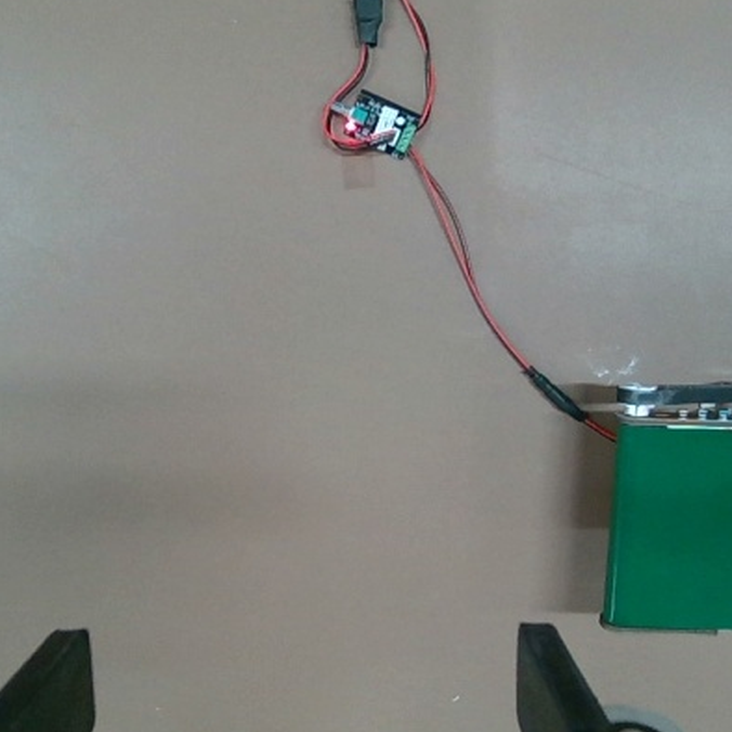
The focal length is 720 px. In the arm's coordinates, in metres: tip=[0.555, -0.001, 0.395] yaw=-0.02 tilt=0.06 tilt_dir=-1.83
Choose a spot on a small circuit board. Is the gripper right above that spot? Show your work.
Small circuit board: at (374, 123)
Going straight down, the gripper lands at: (349, 376)
Offset right in the image ≈ 0.023 m
Offset up in the image ≈ 0.189 m
Image right, in the arm's axes = (cos(yaw), sin(yaw)) = (cos(-0.02), sin(-0.02)) = (1.000, -0.020)
Image up, in the arm's axes = (-sin(yaw), cos(yaw)) = (0.020, 1.000)
Move = offset right * image right + offset up * image up = 0.023 * (1.000, -0.020) + 0.189 * (0.020, 1.000) = (0.027, 0.189) m
Target = tip + move = (0.555, -0.001) + (0.027, 0.189) = (0.582, 0.188) m
Distance to move = sqrt(0.027^2 + 0.189^2) = 0.191 m
Lined up (within 0.02 m)? 0.191 >= 0.02, so no
